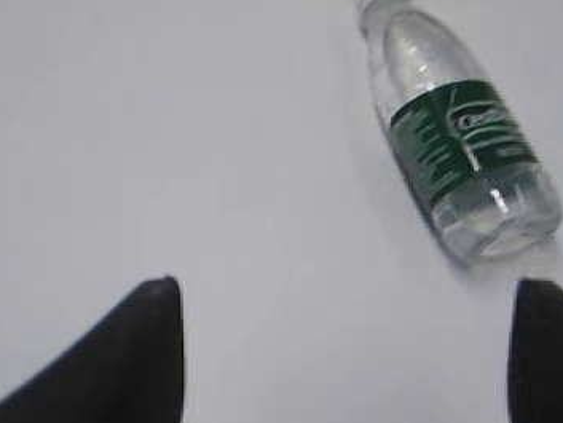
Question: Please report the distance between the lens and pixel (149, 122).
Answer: Somewhere near 44.0cm.

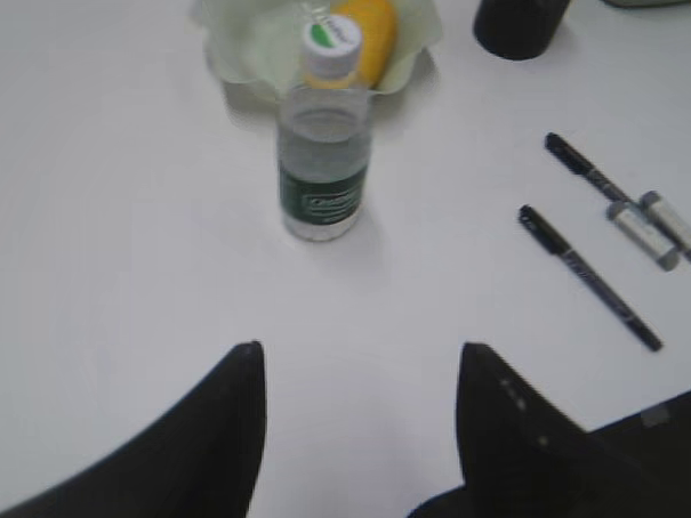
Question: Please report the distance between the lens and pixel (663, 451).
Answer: Somewhere near 36.9cm.

